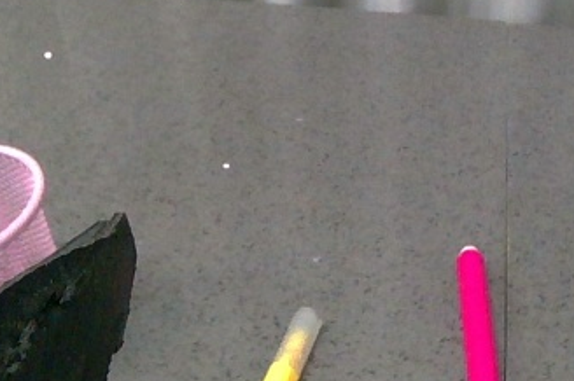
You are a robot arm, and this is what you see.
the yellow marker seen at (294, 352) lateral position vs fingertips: Left: 4.0 cm
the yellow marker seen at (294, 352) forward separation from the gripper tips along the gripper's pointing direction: 15.9 cm
